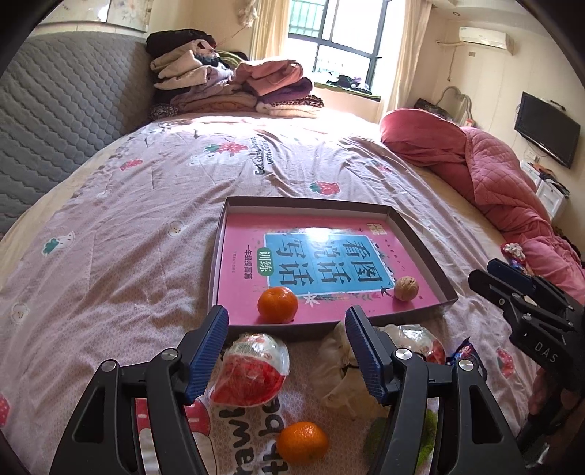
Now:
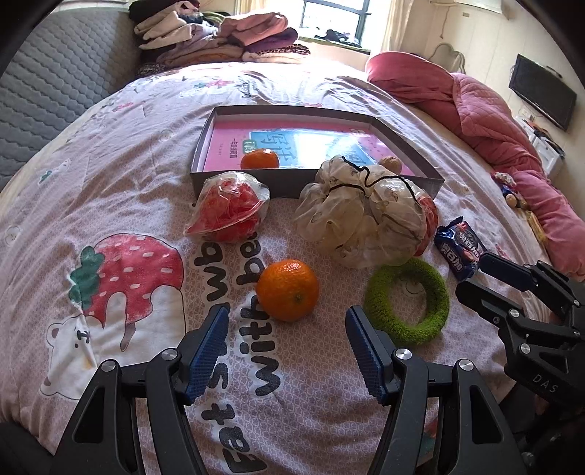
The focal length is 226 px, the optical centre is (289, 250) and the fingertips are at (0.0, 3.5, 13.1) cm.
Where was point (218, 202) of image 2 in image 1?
[243, 386]
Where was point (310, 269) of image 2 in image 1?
[322, 433]
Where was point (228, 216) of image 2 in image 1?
[253, 398]
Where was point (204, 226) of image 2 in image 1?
[230, 401]
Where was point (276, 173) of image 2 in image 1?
[294, 327]
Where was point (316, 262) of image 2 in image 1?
[328, 418]
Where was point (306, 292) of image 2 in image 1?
[318, 450]
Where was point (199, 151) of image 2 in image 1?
[213, 270]
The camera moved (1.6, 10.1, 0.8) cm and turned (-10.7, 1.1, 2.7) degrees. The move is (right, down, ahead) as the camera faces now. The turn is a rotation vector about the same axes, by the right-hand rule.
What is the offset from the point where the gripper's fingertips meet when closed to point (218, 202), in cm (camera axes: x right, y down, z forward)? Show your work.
Match in image 1: (243, 386)
Lens distortion: too large to triangulate
Depth by eye ≈ 14.2 cm
Right of the camera ≈ -4.7 cm
Down from the camera ≈ -3.2 cm
Offset = (right, down, depth) - fingertips = (-4.7, -3.2, 14.2) - (0.0, 3.5, 13.1) = (-4.7, -6.7, 1.1) cm
Would the fingertips close on that exact spot? no
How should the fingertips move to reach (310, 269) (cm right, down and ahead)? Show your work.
Match in image 1: (322, 433)
Lens distortion: too large to triangulate
Depth by eye ≈ 14.8 cm
Right of the camera = (x - centre x) · depth / focal length = (310 - 289) · 14.8 / 226 = 1.4 cm
Down from the camera = (y - centre y) · depth / focal length = (269 - 250) · 14.8 / 226 = 1.2 cm
Offset = (right, down, depth) - fingertips = (1.4, 1.2, 14.8) - (0.0, 3.5, 13.1) = (1.4, -2.3, 1.7) cm
Would the fingertips close on that exact spot? no
